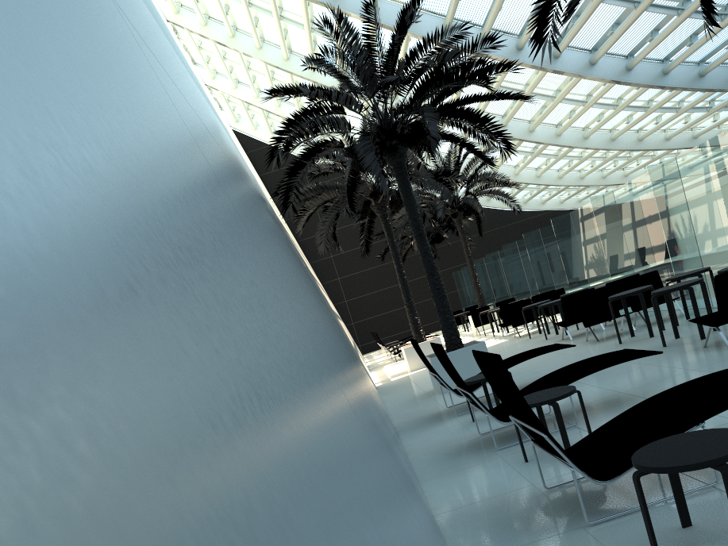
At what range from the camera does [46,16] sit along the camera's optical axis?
124cm

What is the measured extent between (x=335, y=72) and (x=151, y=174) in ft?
34.6

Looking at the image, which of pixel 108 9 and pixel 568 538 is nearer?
pixel 108 9

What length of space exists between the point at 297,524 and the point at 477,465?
5673 millimetres

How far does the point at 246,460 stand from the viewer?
751mm

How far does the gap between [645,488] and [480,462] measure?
2.15 metres

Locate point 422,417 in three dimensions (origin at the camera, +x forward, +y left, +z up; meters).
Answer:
(9.87, -0.85, -2.08)

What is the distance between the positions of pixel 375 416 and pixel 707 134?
78.5 ft

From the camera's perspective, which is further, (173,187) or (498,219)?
(498,219)

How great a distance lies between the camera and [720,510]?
3580 mm

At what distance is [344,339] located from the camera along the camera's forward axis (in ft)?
35.5

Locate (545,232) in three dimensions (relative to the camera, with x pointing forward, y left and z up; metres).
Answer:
(20.18, -5.17, 1.11)

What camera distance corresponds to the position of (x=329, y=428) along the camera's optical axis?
1.71 meters

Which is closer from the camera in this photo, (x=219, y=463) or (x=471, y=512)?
(x=219, y=463)

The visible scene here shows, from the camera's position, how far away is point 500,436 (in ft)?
23.2

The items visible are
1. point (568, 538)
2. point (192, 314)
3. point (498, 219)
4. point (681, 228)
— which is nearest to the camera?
point (192, 314)

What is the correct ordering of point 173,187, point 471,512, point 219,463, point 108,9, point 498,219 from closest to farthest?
1. point 219,463
2. point 173,187
3. point 108,9
4. point 471,512
5. point 498,219

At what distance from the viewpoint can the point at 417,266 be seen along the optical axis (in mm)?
37358

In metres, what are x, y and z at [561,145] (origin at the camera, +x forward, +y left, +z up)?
(25.08, -6.83, 4.30)

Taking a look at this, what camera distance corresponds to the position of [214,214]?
2.07 meters

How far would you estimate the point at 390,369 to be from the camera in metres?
20.9

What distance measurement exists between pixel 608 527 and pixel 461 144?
421 inches

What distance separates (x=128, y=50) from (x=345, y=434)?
57.2 inches
